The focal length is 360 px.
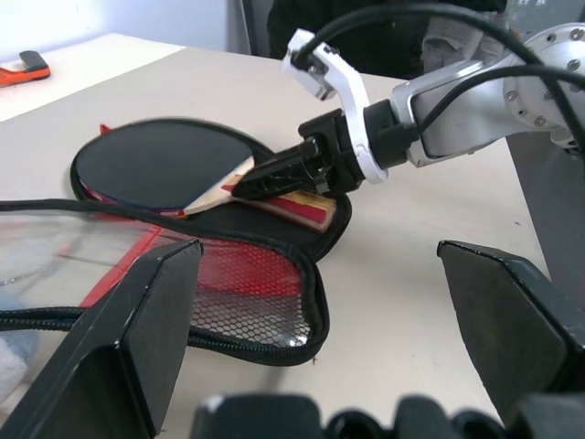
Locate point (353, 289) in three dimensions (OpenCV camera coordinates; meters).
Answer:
(0.043, 0.048, 0.255)

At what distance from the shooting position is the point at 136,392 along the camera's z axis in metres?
0.063

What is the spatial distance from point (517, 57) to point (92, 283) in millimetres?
298

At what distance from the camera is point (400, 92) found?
9.08 inches

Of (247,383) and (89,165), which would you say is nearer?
(247,383)

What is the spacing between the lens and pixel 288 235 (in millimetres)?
291

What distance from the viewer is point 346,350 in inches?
8.58

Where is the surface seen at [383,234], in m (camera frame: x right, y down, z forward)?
(0.077, 0.011, 0.305)

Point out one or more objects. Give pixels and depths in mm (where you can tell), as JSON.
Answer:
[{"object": "table tennis paddle", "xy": [165, 165]}, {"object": "open case", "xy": [275, 302], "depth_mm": 226}]

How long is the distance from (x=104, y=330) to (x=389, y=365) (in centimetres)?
19.0

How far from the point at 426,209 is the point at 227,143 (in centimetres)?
22.1

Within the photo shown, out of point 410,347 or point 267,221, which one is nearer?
point 410,347

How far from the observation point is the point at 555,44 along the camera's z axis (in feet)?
0.641

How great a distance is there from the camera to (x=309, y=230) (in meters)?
0.298

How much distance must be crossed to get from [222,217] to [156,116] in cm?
23.1

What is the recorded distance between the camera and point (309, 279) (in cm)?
23.9

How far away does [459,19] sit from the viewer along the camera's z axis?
0.627 feet
